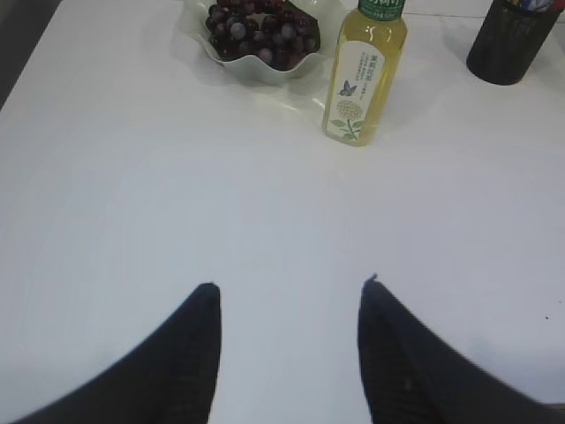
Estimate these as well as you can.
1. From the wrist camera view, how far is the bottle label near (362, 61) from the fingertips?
31.5 cm.
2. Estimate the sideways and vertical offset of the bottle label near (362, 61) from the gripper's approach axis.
Right by 6.6 cm; up by 4.6 cm.
